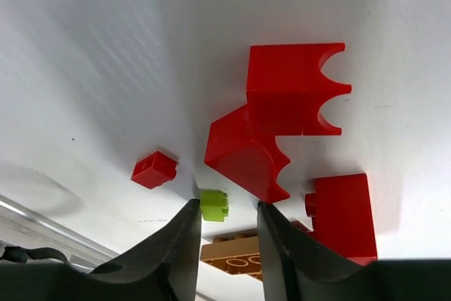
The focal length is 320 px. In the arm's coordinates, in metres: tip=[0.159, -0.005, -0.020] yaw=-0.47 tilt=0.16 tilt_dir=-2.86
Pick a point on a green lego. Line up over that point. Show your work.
Green lego: at (214, 201)
Going straight down, the gripper lands at: (228, 204)
Offset right in the image ~ -0.006 m
Offset up in the image ~ 0.008 m
Image right, in the arm's axes = (cos(yaw), sin(yaw)) = (cos(-0.47), sin(-0.47)) = (0.892, -0.453)
Image up, in the arm's axes = (-sin(yaw), cos(yaw)) = (0.453, 0.892)
Move = offset right * image right + offset up * image up = -0.006 * (0.892, -0.453) + 0.008 * (0.453, 0.892) = (-0.002, 0.010) m
Target = tip + move = (0.159, -0.005) + (-0.002, 0.010) = (0.157, 0.005) m
Distance to move = sqrt((-0.002)**2 + 0.010**2) = 0.010 m
Already lined up (within 0.02 m)? 0.010 < 0.02, so yes
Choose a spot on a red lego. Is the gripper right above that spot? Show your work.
Red lego: at (155, 170)
Going straight down, the gripper lands at: (228, 204)
Offset right in the image ~ -0.026 m
Offset up in the image ~ 0.035 m
Image right, in the arm's axes = (cos(yaw), sin(yaw)) = (cos(-0.47), sin(-0.47)) = (0.892, -0.453)
Image up, in the arm's axes = (-sin(yaw), cos(yaw)) = (0.453, 0.892)
Move = offset right * image right + offset up * image up = -0.026 * (0.892, -0.453) + 0.035 * (0.453, 0.892) = (-0.007, 0.043) m
Target = tip + move = (0.159, -0.005) + (-0.007, 0.043) = (0.152, 0.038) m
Distance to move = sqrt((-0.007)**2 + 0.043**2) = 0.044 m
Lined up (within 0.02 m)? 0.044 >= 0.02, so no
